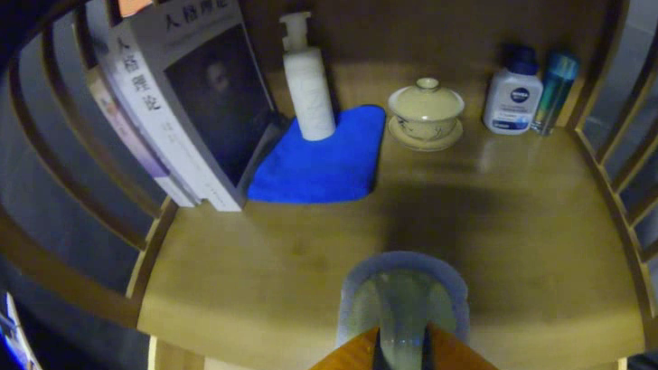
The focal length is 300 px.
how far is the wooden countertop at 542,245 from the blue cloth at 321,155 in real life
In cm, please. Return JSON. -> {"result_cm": 26.5}
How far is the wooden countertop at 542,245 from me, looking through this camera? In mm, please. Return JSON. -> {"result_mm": 224}
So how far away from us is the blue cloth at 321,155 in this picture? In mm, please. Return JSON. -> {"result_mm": 346}
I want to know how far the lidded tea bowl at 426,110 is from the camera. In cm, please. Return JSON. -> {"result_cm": 30.0}
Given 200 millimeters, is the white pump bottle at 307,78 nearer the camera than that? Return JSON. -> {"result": false}
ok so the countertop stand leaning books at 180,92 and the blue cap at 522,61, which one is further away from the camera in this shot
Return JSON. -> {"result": "blue cap"}
